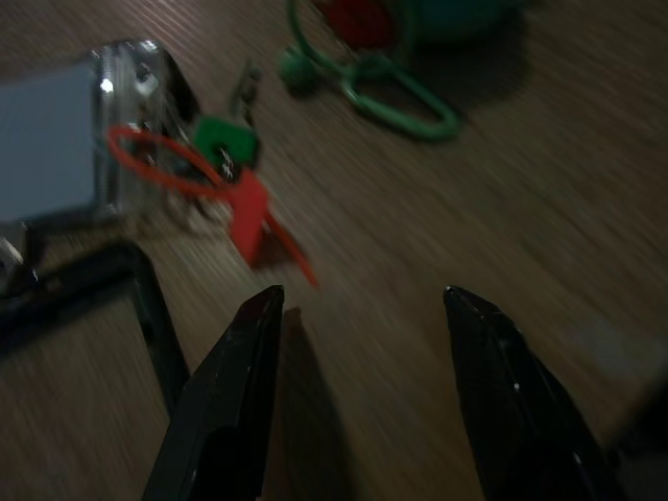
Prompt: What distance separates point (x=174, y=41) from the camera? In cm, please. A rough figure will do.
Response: 17

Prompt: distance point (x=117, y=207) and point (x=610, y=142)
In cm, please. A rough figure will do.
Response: 15

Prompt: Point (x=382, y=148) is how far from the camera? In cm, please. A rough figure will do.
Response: 13

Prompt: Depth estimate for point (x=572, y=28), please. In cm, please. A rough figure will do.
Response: 14

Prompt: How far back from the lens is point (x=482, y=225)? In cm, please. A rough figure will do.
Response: 12

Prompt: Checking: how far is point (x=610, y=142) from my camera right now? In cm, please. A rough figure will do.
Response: 13

